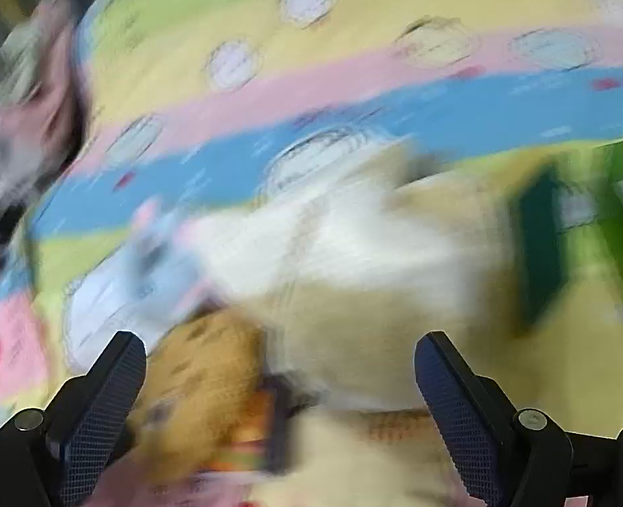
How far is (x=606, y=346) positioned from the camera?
7.88 inches

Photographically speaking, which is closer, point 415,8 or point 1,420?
point 1,420

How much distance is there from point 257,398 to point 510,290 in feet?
0.49

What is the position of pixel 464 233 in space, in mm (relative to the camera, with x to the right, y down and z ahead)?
(74, -9, 188)

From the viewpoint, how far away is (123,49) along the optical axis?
0.55 metres

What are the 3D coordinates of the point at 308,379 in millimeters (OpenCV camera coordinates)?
(-1, 67, 212)

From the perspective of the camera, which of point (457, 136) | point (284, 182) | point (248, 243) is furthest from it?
point (284, 182)

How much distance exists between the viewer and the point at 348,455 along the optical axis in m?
0.22

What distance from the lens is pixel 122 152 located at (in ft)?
1.75

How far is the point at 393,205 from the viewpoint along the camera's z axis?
197mm

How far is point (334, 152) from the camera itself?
383 mm

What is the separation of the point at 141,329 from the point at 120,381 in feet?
0.85

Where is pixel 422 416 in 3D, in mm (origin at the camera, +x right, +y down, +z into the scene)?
(65, 95, 220)

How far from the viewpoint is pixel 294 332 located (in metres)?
0.22

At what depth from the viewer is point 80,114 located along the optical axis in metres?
0.61

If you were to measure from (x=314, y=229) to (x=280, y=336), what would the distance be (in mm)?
64

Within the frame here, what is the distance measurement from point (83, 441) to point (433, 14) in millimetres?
573

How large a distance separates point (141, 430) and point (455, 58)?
1.575ft

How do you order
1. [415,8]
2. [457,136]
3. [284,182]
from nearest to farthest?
[457,136] < [284,182] < [415,8]

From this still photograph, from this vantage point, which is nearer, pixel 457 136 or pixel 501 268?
pixel 501 268

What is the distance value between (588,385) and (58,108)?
77.4 centimetres

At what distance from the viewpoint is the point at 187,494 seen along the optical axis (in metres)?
0.23

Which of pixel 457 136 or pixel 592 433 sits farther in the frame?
pixel 457 136
